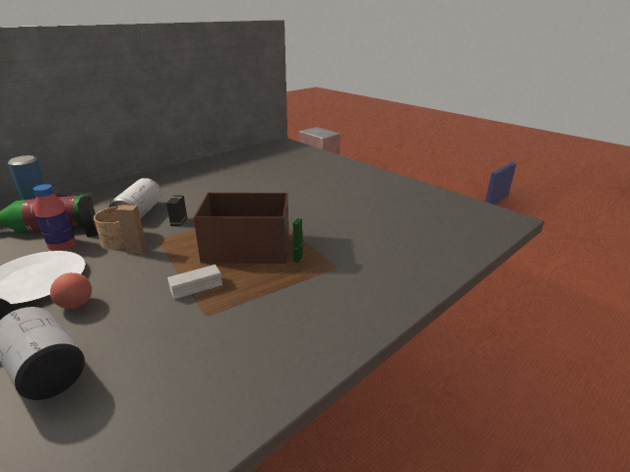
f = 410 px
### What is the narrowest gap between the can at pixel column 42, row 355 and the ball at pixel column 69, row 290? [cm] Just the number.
5

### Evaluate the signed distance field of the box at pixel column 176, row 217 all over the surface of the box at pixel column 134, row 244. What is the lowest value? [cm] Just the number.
10

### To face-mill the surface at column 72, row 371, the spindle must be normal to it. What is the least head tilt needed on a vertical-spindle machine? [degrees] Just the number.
90

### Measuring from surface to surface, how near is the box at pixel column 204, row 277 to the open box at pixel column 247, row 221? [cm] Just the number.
4

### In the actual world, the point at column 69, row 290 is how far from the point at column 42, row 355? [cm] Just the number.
17

